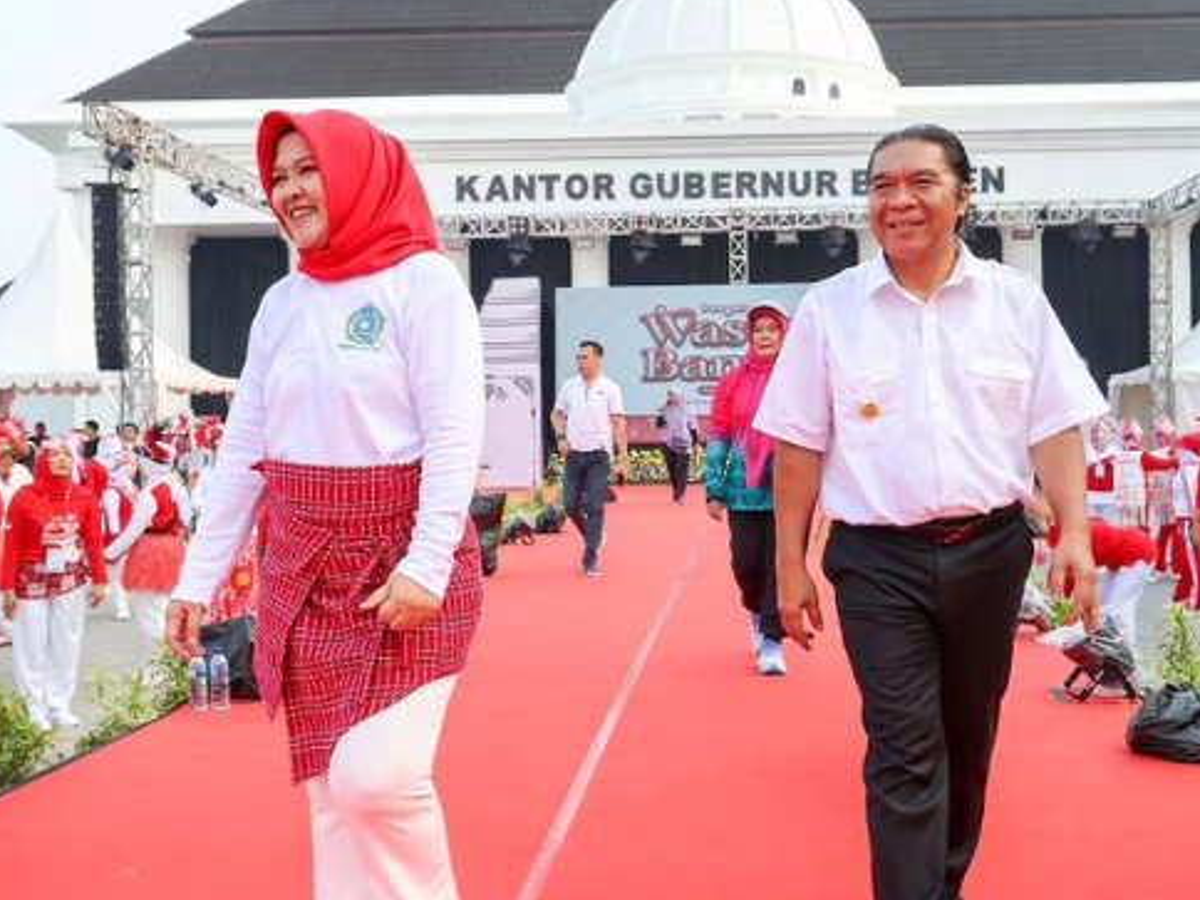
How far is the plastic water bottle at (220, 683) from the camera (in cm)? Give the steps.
Edge pixels: (217, 650), (219, 710)
Real span: about 27.5 cm
Span in pixels = sqrt((219 - 217)^2 + (710 - 650)^2) = 60 px
Focal length: about 1520 px
Depth = focal length * real span / span in pixels = 1520 * 27.5 / 60 = 696.7 cm
